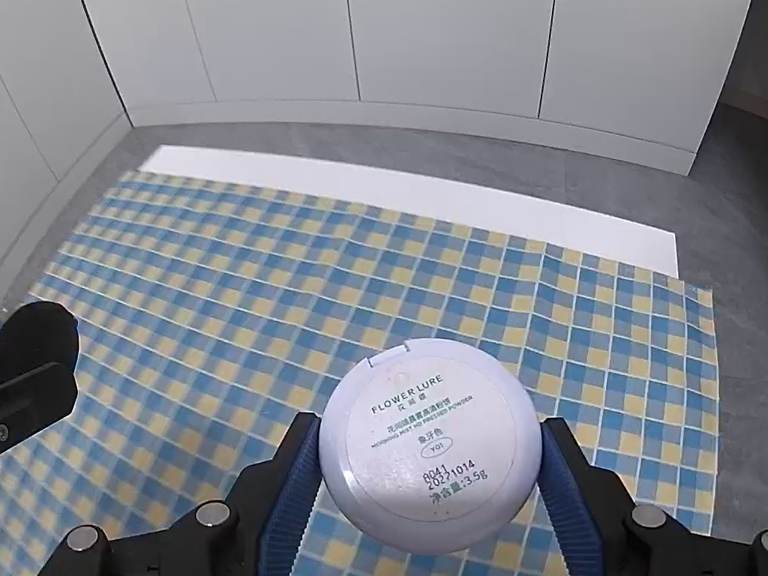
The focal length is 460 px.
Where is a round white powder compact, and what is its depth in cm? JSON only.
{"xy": [427, 464], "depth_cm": 10.3}
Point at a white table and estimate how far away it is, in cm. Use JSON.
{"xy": [423, 194], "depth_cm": 37.8}
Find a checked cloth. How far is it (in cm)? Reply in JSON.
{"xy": [273, 299], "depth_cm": 32.1}
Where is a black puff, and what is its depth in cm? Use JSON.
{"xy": [40, 329], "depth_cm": 11.9}
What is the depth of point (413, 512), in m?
0.098
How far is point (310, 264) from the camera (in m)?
0.338
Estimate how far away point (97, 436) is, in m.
0.258
